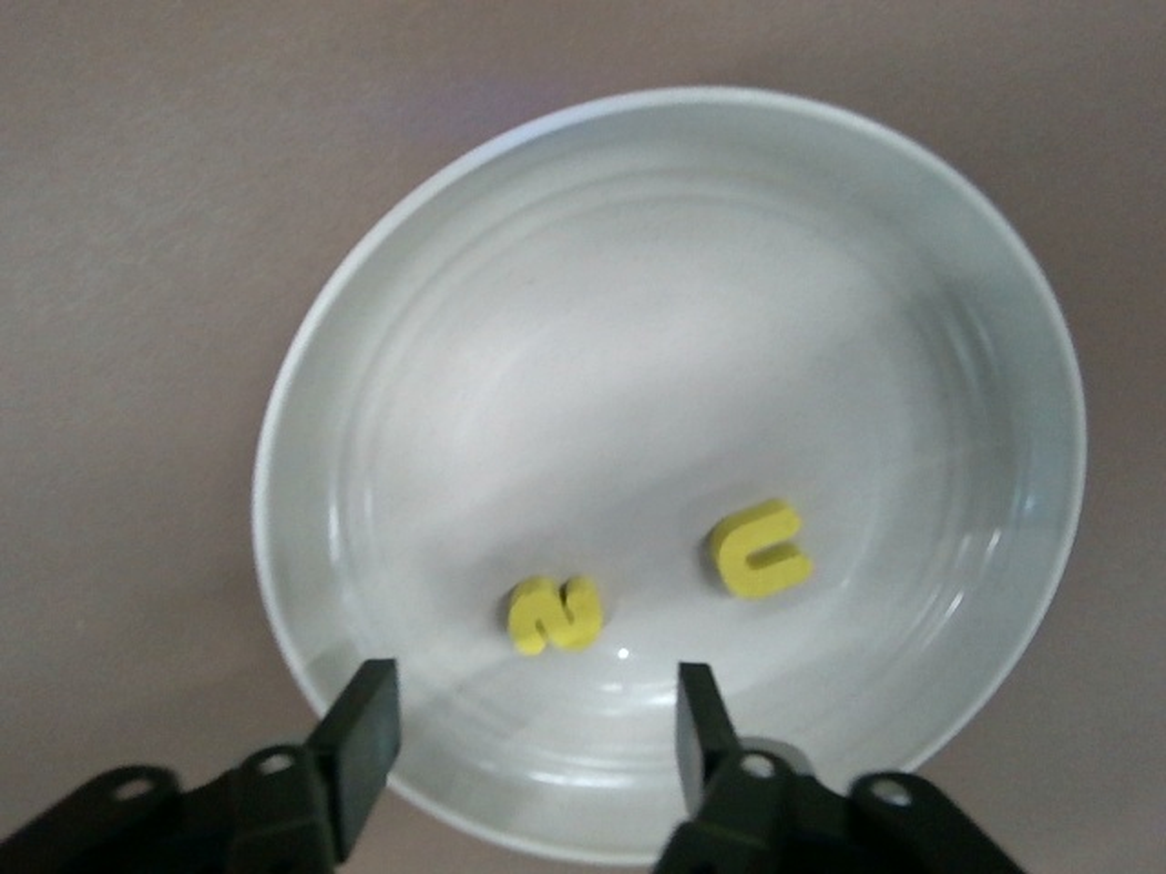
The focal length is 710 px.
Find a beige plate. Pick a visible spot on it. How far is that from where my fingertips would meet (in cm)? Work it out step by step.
Where the fingertips would meet: pixel (541, 696), depth ~ 16.4 cm
Beige plate: pixel (365, 365), depth ~ 16.1 cm
Ahead = object depth - fingertip depth = 16.1 - 16.4 = -0.3 cm
Right of the fingertips ~ -4.0 cm
Down from the fingertips ~ -7.7 cm
Distance = sqrt(ahead**2 + right**2 + down**2) = sqrt((-0.3)**2 + (-4.0)**2 + (-7.7)**2) = 8.7 cm
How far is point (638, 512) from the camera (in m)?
0.188
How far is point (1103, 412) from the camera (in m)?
0.197
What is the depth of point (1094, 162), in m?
0.175
